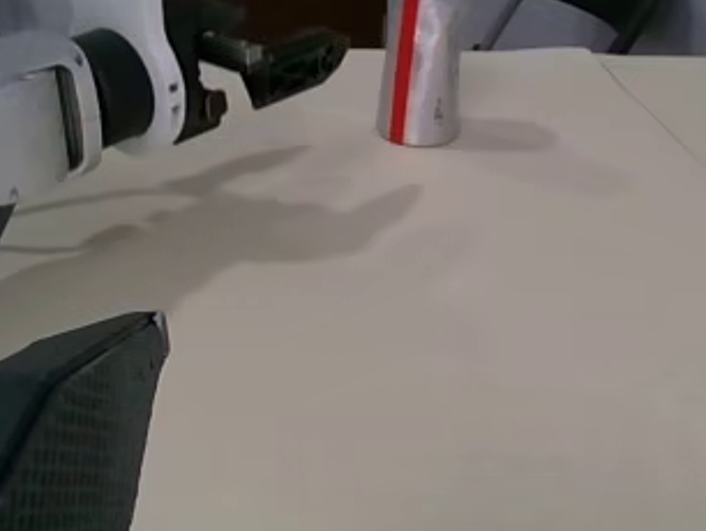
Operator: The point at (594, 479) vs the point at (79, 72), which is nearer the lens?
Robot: Closer: the point at (594, 479)
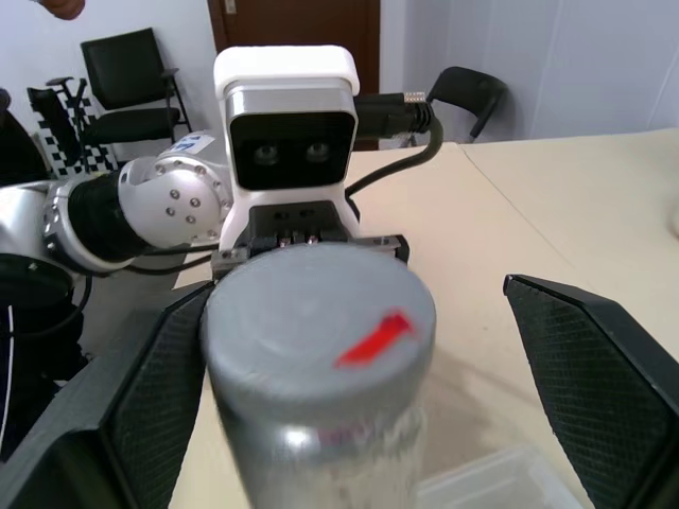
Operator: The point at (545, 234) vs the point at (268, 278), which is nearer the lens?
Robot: Closer: the point at (268, 278)
